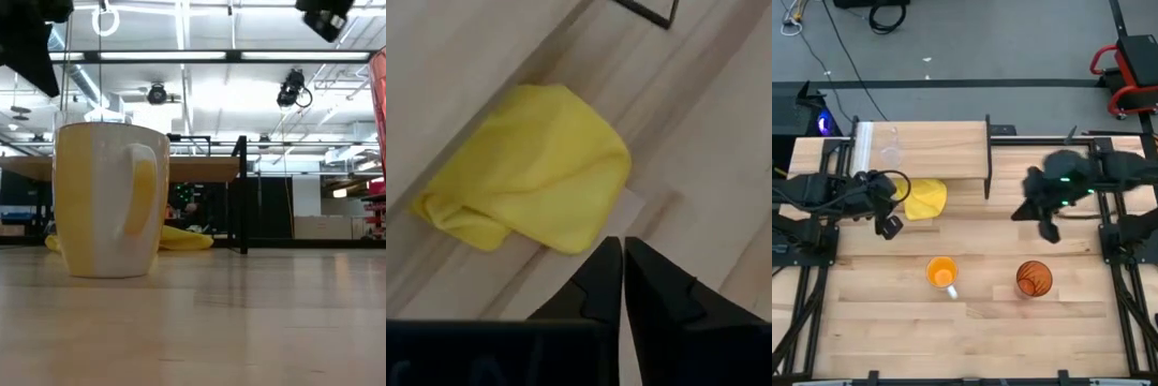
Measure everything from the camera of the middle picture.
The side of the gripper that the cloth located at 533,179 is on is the left.
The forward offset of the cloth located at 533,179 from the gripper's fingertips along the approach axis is 0.20 m.
